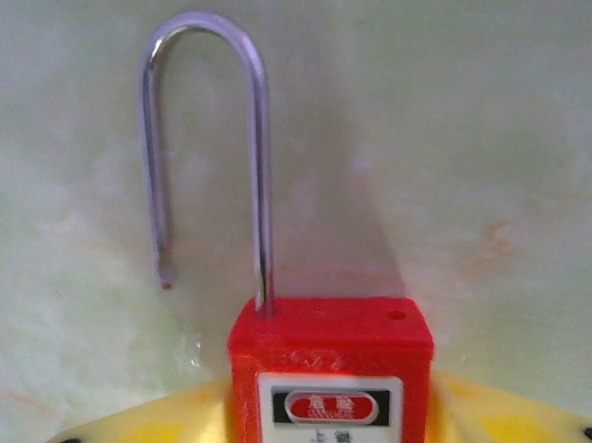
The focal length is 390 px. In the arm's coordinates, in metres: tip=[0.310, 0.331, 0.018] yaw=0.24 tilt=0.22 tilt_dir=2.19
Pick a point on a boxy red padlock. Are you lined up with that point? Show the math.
Boxy red padlock: at (331, 372)
Spot straight below the gripper: (330, 393)
Gap right in the picture ≈ 0.002 m
Gap up in the picture ≈ 0.016 m
Picture right, in the arm's axes = (cos(yaw), sin(yaw)) = (cos(0.24), sin(0.24)) = (0.971, 0.238)
Picture up, in the arm's axes = (-sin(yaw), cos(yaw)) = (-0.238, 0.971)
Move = gap right × picture right + gap up × picture up = 0.002 × (0.971, 0.238) + 0.016 × (-0.238, 0.971) = (-0.002, 0.016) m
New position = tip + move = (0.310, 0.331) + (-0.002, 0.016) = (0.308, 0.347) m
Distance to move = √((-0.002)² + 0.016²) = 0.016 m
Lined up (within 0.02 m)? 0.016 < 0.02, so yes
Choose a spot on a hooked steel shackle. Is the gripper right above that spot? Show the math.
Hooked steel shackle: at (207, 22)
Spot straight below the gripper: (330, 393)
Gap right in the picture ≈ -0.023 m
Gap up in the picture ≈ 0.082 m
Picture right, in the arm's axes = (cos(yaw), sin(yaw)) = (cos(0.24), sin(0.24)) = (0.971, 0.238)
Picture up, in the arm's axes = (-sin(yaw), cos(yaw)) = (-0.238, 0.971)
Move = gap right × picture right + gap up × picture up = -0.023 × (0.971, 0.238) + 0.082 × (-0.238, 0.971) = (-0.042, 0.074) m
New position = tip + move = (0.310, 0.331) + (-0.042, 0.074) = (0.268, 0.405) m
Distance to move = √((-0.042)² + 0.074²) = 0.085 m
Lined up (within 0.02 m)? 0.085 ≥ 0.02, so no
